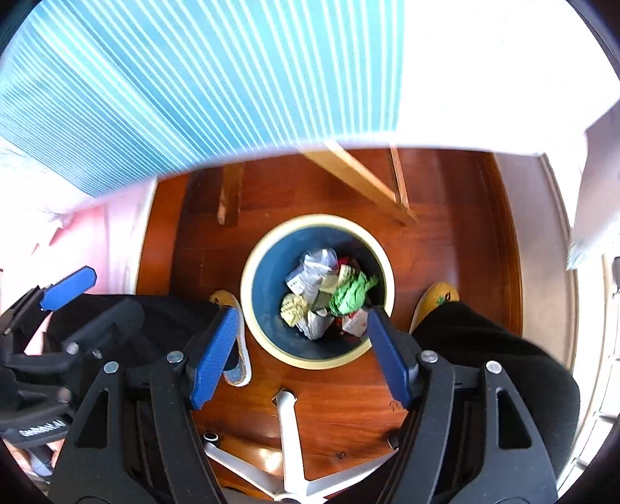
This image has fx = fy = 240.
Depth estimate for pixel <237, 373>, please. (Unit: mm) Its depth is about 524mm.
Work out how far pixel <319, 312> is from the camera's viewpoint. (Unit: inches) Depth: 17.9in.
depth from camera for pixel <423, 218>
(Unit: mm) Maybe 591mm.
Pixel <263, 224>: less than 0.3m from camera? no
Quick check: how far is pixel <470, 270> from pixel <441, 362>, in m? About 0.606m, straight-line.
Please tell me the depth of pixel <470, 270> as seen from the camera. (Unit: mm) I'd say 524mm.
